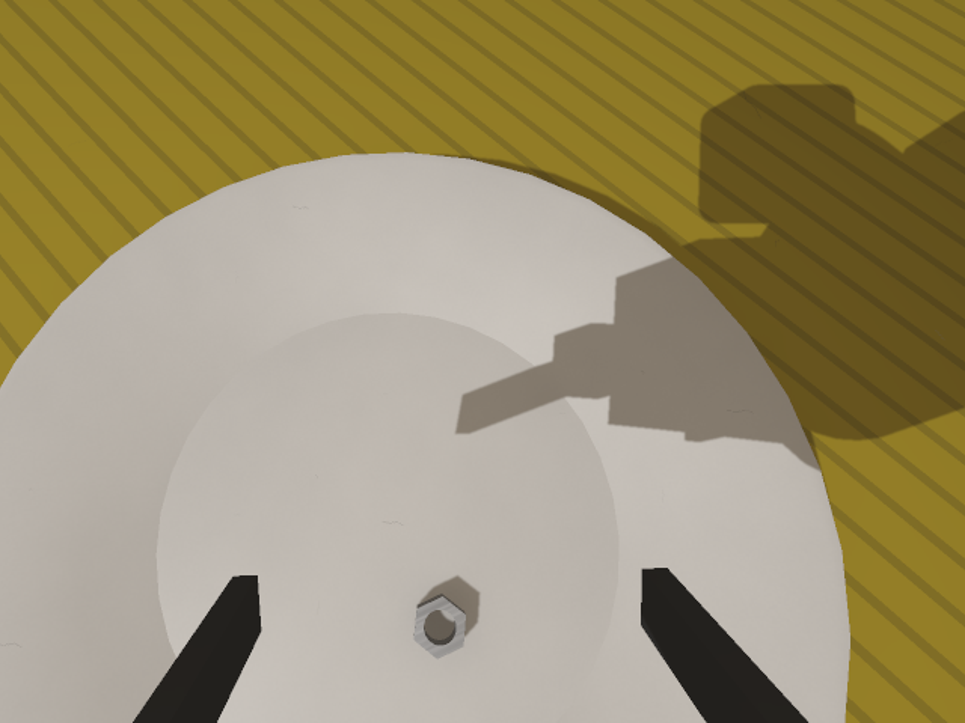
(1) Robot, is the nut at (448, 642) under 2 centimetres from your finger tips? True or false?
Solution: false
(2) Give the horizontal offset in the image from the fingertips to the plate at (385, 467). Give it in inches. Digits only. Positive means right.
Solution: -0.6
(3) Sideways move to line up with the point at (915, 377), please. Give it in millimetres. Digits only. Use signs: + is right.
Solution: 150
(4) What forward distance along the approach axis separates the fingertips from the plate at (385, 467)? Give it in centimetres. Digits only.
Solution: 6.9
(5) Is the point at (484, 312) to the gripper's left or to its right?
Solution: right
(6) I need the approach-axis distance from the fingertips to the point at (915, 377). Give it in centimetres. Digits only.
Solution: 8.5
